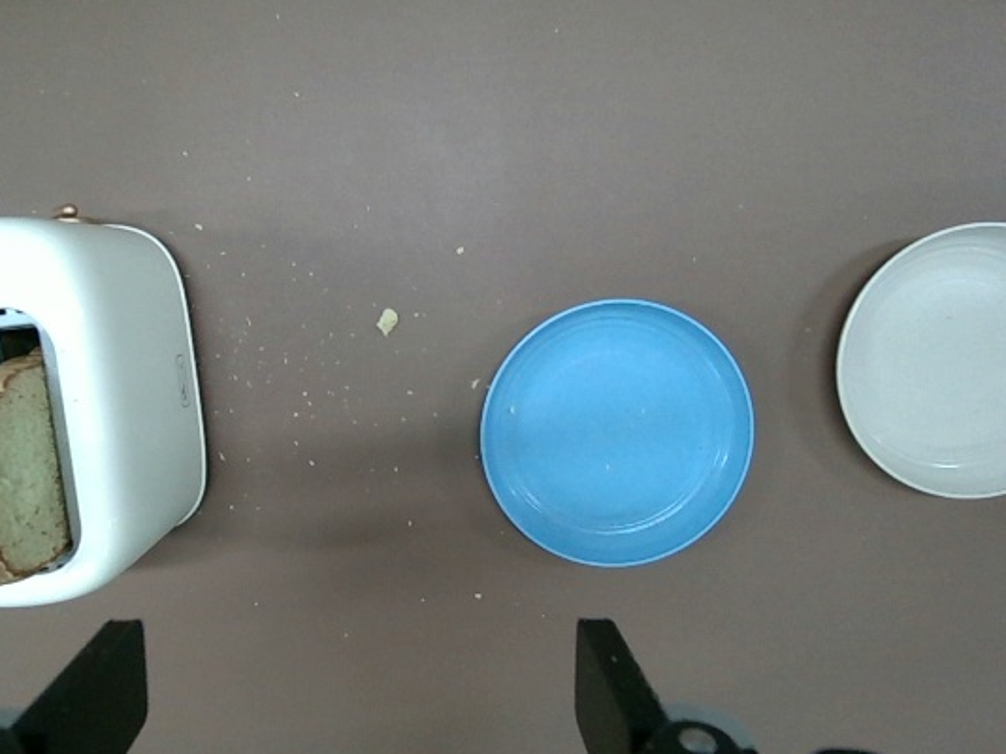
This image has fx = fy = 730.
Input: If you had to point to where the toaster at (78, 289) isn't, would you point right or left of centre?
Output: right
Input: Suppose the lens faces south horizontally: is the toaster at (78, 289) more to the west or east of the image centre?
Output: east
